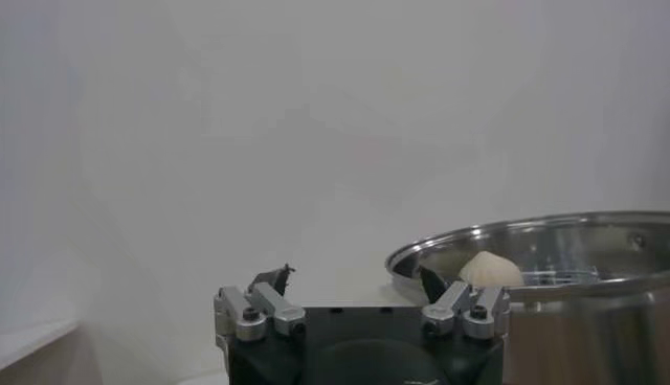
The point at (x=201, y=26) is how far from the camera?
~65.4 centimeters
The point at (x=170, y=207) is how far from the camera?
~67.0 centimeters
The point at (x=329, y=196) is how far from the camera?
~69.3 centimeters
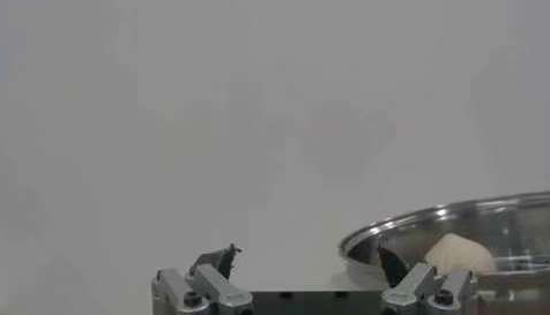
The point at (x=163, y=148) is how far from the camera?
~67.9 centimeters
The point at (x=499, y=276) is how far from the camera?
~20.4 centimeters
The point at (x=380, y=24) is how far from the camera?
~69.1 centimeters
